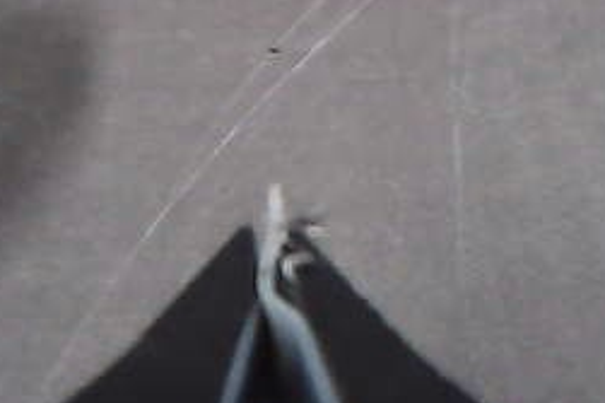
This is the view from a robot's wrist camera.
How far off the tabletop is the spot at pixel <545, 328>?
0.0 in.
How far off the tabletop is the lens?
13.7 in.
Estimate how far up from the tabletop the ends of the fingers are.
9.7 in.
